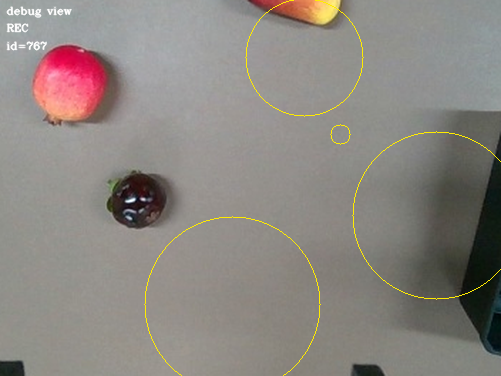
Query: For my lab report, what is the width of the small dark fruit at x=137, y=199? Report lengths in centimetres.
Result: To fit around the small dark fruit at x=137, y=199, the fingers should spread 6.0cm.
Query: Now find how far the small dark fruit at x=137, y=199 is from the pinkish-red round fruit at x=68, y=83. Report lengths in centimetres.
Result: Between the pinkish-red round fruit at x=68, y=83 and the small dark fruit at x=137, y=199, the distance is 13.9cm.
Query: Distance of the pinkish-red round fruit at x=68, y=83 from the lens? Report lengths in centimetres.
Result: The camera is separated from the pinkish-red round fruit at x=68, y=83 by 56.3cm.
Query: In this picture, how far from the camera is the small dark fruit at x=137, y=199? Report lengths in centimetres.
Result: The small dark fruit at x=137, y=199 sits 58.9cm from the camera.
